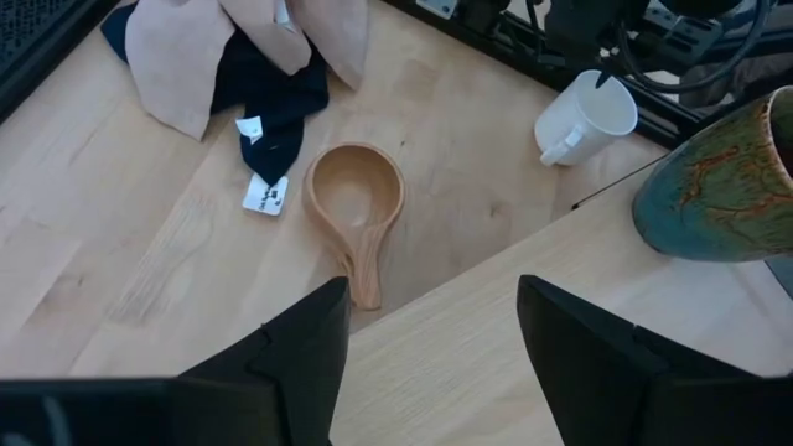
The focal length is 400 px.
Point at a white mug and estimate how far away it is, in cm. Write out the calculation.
Position in the image: (590, 117)
Opposite edges: (563, 90), (599, 150)
Size in pixels = √((599 − 563)² + (150 − 90)²) = 70 px
True size ≈ 8.1 cm
Depth = focal length × true size ÷ size in pixels = 400 × 8.1 ÷ 70 = 46.3 cm
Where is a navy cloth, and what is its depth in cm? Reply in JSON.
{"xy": [281, 98], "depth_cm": 41.1}
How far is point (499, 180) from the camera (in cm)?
48.5
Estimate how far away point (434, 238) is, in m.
0.435
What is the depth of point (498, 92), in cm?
53.0
